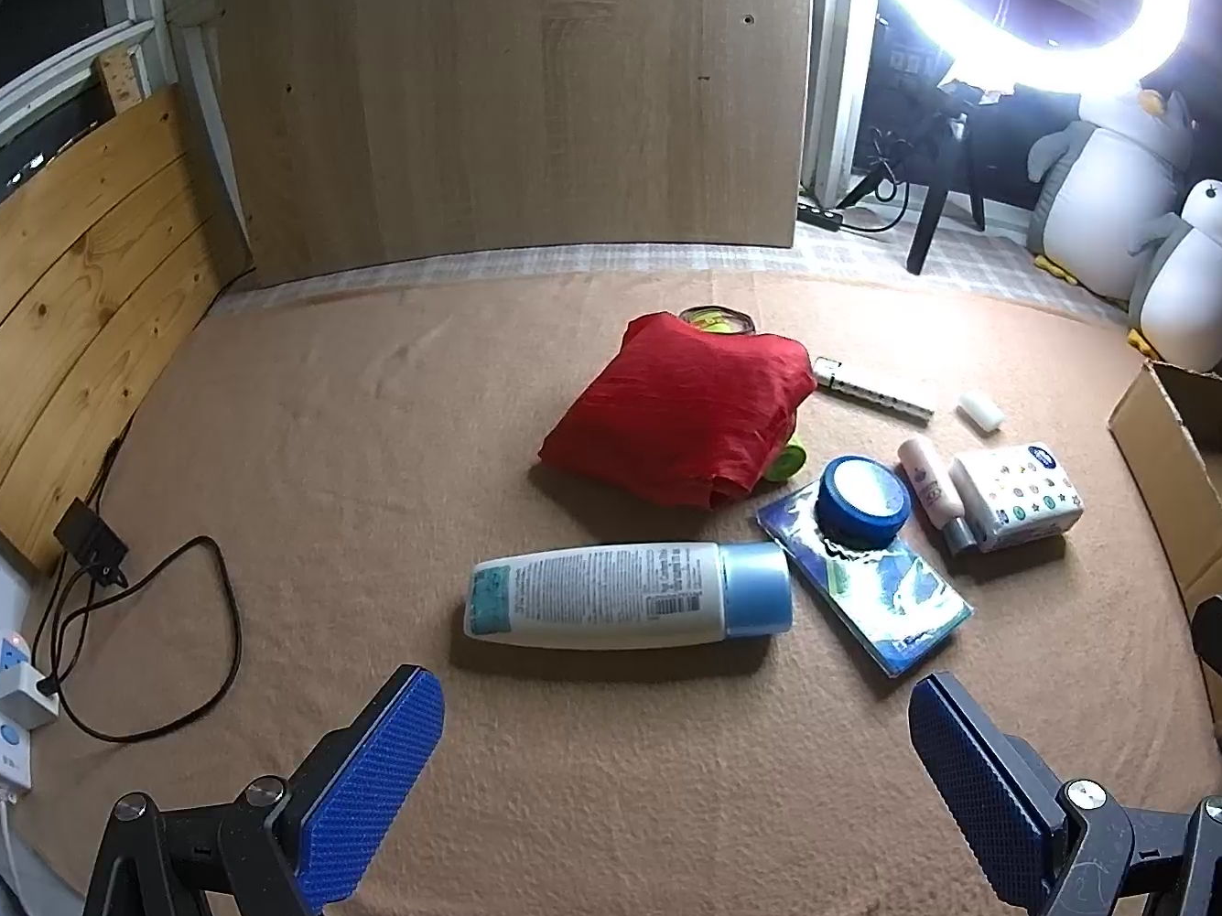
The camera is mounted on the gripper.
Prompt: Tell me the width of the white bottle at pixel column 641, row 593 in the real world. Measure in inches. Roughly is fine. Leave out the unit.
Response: 2

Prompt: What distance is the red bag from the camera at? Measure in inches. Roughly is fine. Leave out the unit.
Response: 10

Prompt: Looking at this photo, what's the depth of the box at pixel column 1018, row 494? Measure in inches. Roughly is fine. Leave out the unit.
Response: 10

